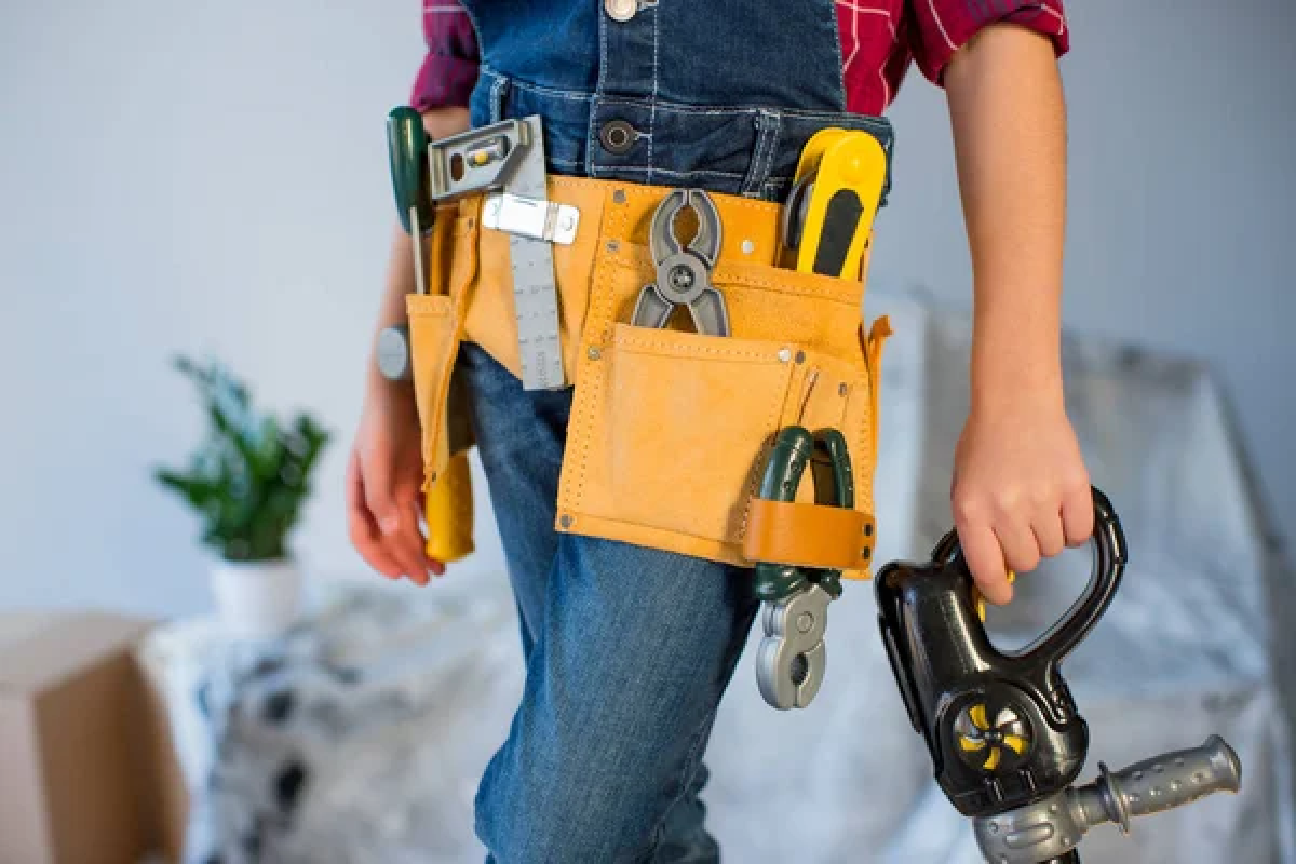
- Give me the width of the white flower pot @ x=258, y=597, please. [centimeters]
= 10.4
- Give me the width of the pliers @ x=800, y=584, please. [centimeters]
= 4.4
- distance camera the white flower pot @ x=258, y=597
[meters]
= 2.051
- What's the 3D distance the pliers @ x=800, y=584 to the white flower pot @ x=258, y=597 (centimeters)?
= 127.8
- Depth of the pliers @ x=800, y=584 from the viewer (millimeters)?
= 901
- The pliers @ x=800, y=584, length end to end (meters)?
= 0.146
